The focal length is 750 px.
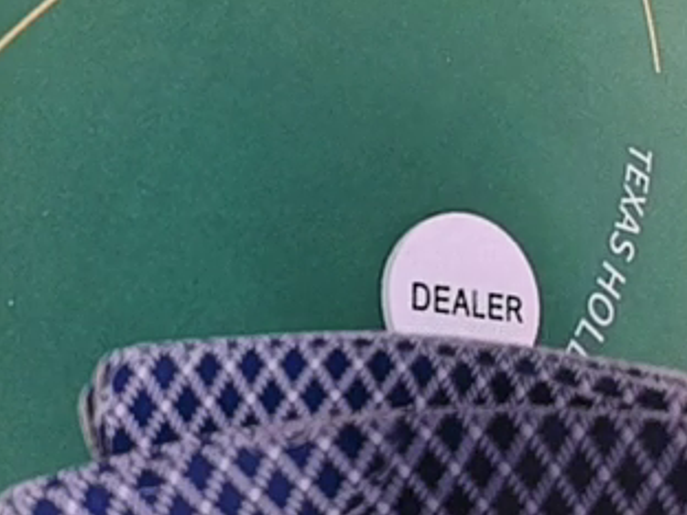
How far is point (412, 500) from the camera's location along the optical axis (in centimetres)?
5.5

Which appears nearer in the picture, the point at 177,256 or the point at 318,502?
the point at 318,502

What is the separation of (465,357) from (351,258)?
11.6cm

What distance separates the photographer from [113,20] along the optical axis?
0.170 meters

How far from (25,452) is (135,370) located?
0.319 ft

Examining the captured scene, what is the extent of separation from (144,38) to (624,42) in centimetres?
16.6

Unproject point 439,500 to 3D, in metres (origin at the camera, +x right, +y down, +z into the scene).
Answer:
(0.007, 0.019, 0.055)

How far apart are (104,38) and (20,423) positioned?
0.090m

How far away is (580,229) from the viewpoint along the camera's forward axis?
0.218 meters

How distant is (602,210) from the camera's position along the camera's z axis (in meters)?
0.224

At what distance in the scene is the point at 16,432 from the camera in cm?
14.2

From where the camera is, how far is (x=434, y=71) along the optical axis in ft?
0.678

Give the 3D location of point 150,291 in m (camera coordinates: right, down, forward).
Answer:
(-0.042, 0.007, 0.161)

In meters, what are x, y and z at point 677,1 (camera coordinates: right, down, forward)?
(0.131, -0.106, 0.268)

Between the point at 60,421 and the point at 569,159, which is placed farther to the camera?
the point at 569,159

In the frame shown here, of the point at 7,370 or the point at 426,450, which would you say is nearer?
the point at 426,450

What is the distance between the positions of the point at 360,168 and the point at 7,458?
109 mm

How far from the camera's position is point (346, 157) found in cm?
18.9

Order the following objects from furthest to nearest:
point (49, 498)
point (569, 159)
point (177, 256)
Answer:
point (569, 159)
point (177, 256)
point (49, 498)

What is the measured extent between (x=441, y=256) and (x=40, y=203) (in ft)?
0.324

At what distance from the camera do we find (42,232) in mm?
153

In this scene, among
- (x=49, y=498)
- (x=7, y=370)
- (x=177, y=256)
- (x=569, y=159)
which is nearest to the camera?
(x=49, y=498)

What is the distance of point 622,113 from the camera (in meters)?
0.237
